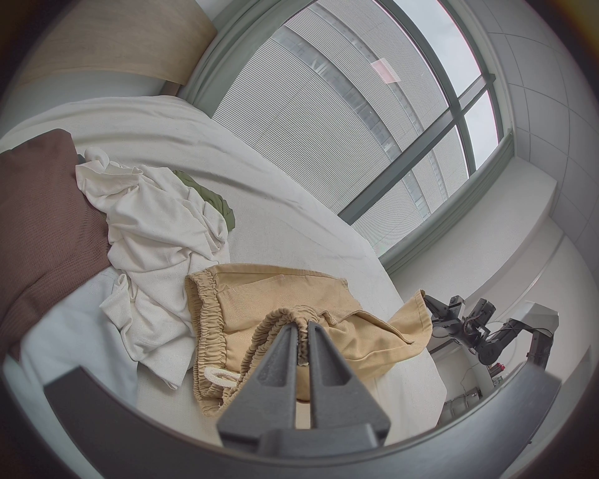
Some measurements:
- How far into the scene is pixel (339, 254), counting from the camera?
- Looking through the camera, pixel (339, 254) is about 0.668 meters away.
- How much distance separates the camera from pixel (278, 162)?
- Along the camera's viewing axis, pixel (278, 162) is 1.098 meters out.
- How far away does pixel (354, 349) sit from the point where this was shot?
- Looking through the camera, pixel (354, 349) is about 0.100 meters away.
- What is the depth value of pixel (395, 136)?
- Measured from the camera, pixel (395, 136) is 1.081 meters away.
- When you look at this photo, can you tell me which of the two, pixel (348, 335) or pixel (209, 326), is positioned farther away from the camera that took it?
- Given pixel (348, 335) and pixel (209, 326), the farther one from the lens is pixel (209, 326).
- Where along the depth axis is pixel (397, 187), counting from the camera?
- The camera sees pixel (397, 187) at a depth of 1.270 meters.
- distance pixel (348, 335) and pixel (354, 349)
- Measured in 3D, the distance from pixel (348, 335) to pixel (354, 349) is 0.013 meters.
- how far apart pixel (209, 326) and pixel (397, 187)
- Taking depth into account, pixel (209, 326) and pixel (397, 187) are 1.594 meters apart.
